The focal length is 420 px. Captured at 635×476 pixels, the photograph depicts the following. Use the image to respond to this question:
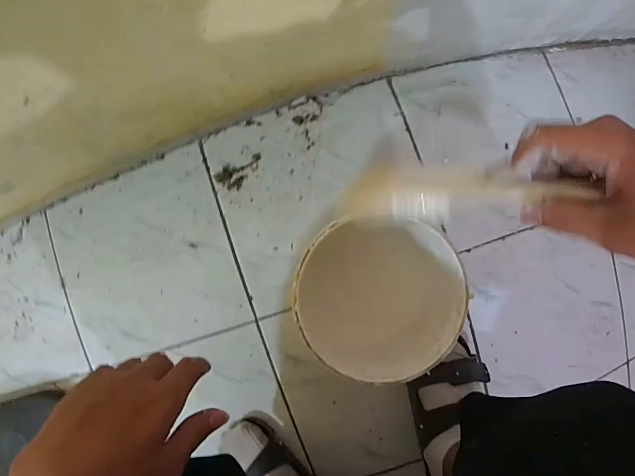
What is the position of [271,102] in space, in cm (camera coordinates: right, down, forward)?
(-6.6, -19.9, 58.3)

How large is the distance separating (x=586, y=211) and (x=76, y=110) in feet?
1.52

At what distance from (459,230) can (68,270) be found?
0.63 m

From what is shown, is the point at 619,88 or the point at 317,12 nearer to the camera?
the point at 317,12

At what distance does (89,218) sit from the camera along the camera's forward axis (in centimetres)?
60.4

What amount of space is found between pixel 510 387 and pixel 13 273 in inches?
34.80

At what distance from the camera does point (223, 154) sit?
608 millimetres

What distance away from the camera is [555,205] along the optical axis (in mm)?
213

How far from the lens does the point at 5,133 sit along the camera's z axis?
0.34 m

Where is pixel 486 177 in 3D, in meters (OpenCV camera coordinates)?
(0.104, -0.039, 0.242)

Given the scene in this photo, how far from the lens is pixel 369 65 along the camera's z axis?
0.56 m

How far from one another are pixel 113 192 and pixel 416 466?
0.65 metres

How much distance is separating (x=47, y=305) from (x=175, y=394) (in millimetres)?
516

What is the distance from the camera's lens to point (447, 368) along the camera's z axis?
1.784 feet

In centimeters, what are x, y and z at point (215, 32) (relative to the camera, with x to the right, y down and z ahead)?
(-9.3, -19.4, 34.8)

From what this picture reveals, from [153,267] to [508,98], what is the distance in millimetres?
630

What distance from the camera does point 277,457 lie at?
0.56m

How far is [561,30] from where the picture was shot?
548mm

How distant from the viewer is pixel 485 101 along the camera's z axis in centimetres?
61.2
